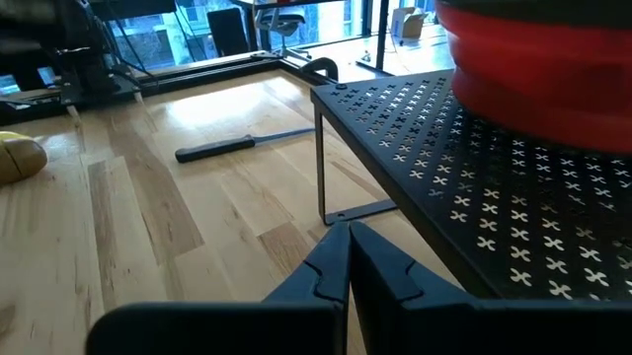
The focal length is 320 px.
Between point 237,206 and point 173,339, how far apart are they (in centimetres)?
32.4

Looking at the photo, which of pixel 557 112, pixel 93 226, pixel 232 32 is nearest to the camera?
pixel 557 112

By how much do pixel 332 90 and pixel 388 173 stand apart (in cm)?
11.4

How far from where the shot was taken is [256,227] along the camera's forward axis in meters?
0.322

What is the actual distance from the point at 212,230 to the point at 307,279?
0.277 m

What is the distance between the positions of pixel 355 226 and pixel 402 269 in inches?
1.28

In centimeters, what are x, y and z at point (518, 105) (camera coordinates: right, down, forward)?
(10.3, -3.8, 16.6)

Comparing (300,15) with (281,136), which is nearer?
(281,136)

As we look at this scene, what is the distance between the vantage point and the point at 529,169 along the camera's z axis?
15.9 centimetres

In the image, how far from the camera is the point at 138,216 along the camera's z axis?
13.30 inches

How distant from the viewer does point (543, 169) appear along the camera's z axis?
158mm

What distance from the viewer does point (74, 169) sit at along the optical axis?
0.415m

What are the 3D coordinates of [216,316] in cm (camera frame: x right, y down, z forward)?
(-1.1, 1.5, 3.4)

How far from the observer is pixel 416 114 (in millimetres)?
210

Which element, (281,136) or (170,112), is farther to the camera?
(170,112)

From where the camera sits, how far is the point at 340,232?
0.095 metres

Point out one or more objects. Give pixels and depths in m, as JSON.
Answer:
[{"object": "black perforated stand", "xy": [495, 187], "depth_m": 0.146}]

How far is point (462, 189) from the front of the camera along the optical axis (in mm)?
146
